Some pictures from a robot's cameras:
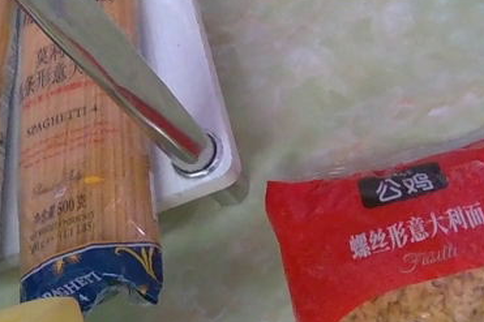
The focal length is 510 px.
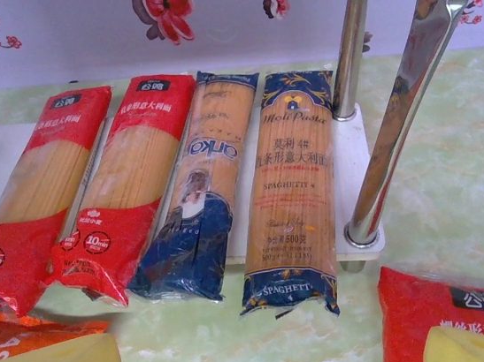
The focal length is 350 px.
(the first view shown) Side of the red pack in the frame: right.
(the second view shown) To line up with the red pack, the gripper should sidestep left.
